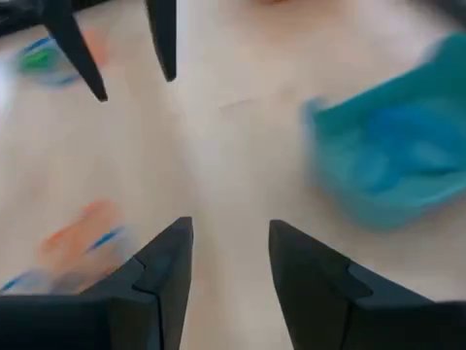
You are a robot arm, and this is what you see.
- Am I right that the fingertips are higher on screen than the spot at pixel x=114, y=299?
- yes
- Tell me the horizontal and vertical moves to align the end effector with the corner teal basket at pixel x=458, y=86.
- 19.7 centimeters to the right; 3.5 centimeters up
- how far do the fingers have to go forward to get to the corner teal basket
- 16.9 centimeters
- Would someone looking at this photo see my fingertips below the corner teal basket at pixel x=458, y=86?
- yes
